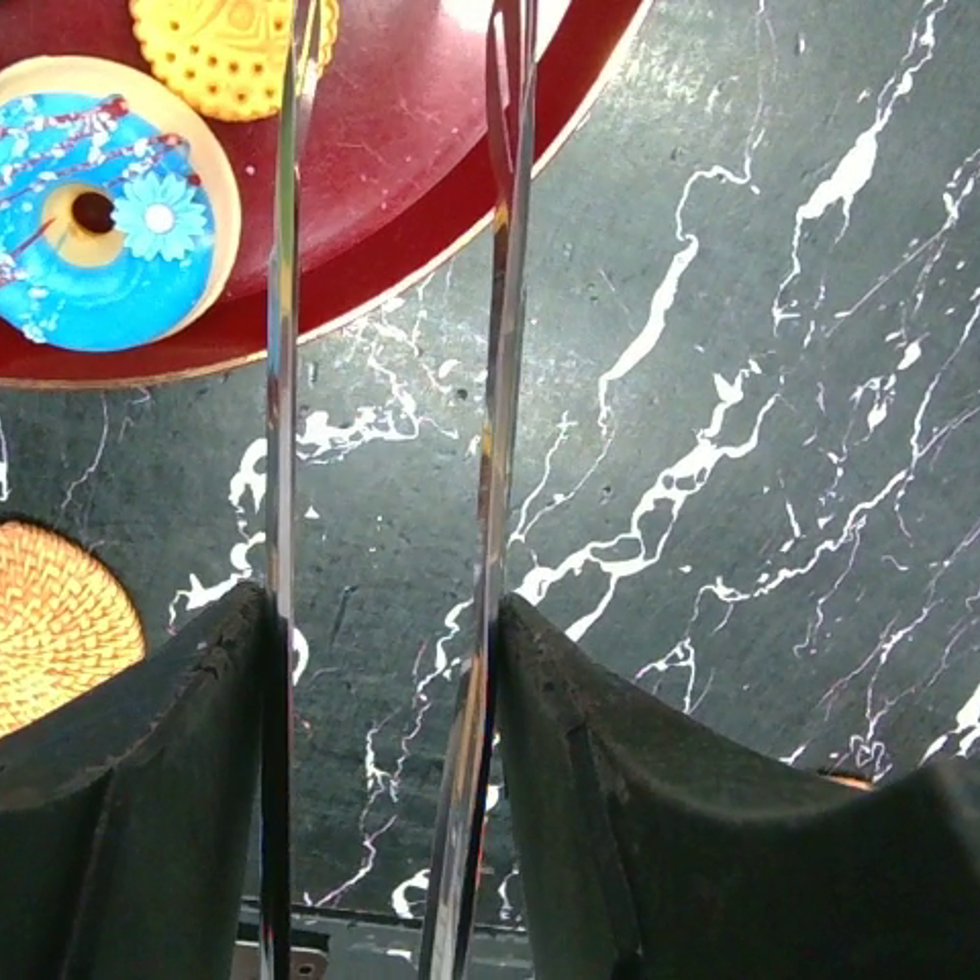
1. How much space is there between your fingertips and the red tray seen at (421, 207)?
Distance is 128 millimeters.
2. Tell the distance of the fingers tips to the blue doughnut seen at (78, 215).
I estimate 140 millimeters.
